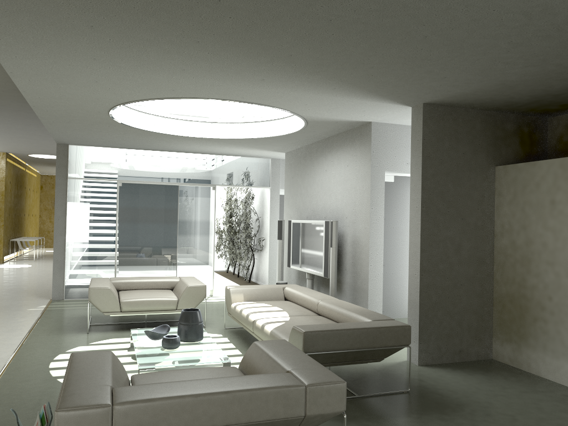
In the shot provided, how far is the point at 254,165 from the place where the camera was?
970cm

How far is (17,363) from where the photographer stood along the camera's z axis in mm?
4817

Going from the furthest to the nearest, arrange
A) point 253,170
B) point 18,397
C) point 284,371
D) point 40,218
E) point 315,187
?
1. point 40,218
2. point 253,170
3. point 315,187
4. point 18,397
5. point 284,371

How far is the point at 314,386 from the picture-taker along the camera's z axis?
265cm

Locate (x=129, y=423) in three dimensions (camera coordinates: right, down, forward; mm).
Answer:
(-730, 994, 2324)

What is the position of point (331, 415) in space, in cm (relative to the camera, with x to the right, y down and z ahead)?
(26, 111, 270)

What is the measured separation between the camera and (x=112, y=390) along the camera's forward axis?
2.56 metres

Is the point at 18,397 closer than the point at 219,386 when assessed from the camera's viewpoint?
No

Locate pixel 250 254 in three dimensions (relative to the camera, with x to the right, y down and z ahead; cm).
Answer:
(-75, 93, 1104)

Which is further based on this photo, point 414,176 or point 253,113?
point 253,113

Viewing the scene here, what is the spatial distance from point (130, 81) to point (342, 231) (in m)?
3.45

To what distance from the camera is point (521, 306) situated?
500 centimetres

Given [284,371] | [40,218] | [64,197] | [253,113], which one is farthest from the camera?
[40,218]

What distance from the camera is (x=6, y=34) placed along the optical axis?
3.41 m

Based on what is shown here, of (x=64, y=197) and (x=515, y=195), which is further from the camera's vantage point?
(x=64, y=197)

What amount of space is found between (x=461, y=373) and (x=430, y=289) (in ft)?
2.80

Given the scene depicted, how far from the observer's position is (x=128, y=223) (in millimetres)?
8847

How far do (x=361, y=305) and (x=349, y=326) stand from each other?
2.13 m

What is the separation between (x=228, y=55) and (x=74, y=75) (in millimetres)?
1584

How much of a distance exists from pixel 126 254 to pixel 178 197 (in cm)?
137

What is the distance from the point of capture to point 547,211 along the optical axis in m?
4.74

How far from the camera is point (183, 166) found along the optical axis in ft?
30.3

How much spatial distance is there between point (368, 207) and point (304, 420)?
12.3 feet
